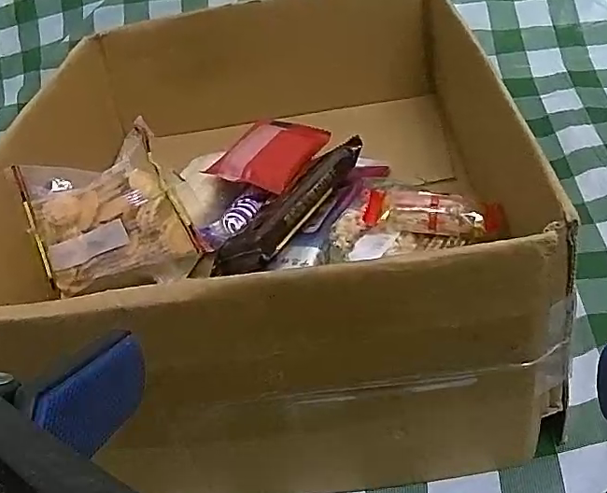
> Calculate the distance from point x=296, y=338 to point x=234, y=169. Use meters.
0.205 m
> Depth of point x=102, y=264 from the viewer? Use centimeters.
Around 38.4 cm.
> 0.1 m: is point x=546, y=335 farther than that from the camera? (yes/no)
Yes.
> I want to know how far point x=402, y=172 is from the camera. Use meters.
Depth: 0.468 m.
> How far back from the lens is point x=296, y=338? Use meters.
Its depth is about 0.250 m.
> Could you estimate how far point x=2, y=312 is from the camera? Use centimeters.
Maybe 25.1 cm.
